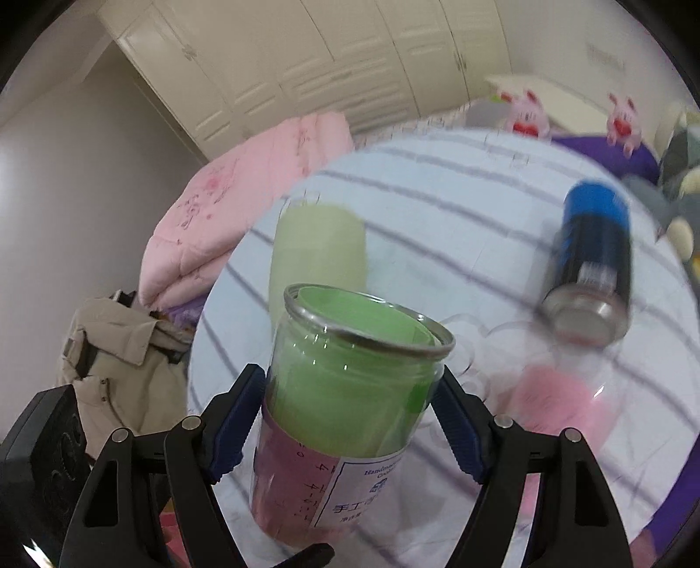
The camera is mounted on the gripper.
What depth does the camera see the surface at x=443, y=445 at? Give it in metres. 0.144 m
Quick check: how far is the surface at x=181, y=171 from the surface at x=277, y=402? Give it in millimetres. 3472 mm
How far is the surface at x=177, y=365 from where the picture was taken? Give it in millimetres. 713 mm
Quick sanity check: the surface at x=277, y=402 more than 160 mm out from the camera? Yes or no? No
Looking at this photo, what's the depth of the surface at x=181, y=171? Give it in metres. 2.512 m
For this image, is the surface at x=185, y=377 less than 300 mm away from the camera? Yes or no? No
